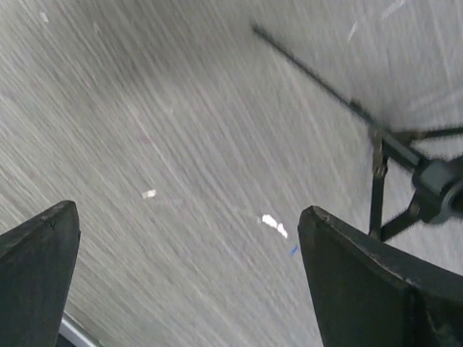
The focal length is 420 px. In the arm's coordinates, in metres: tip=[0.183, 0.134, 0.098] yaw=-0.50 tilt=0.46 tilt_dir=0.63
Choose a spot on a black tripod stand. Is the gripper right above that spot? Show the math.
Black tripod stand: at (451, 180)
Going straight down, the gripper lands at: (155, 123)
Gap right in the image ≈ 0.129 m
Gap up in the image ≈ -0.011 m
Image right, in the arm's axes = (cos(yaw), sin(yaw)) = (cos(-0.50), sin(-0.50)) = (0.878, -0.479)
Image up, in the arm's axes = (-sin(yaw), cos(yaw)) = (0.479, 0.878)
Move = gap right × image right + gap up × image up = 0.129 × (0.878, -0.479) + (-0.011) × (0.479, 0.878) = (0.108, -0.071) m
New position = tip + move = (0.183, 0.134) + (0.108, -0.071) = (0.291, 0.063) m
Distance to move = √(0.108² + (-0.071)²) = 0.129 m
Lined up (within 0.02 m)? 0.129 ≥ 0.02, so no
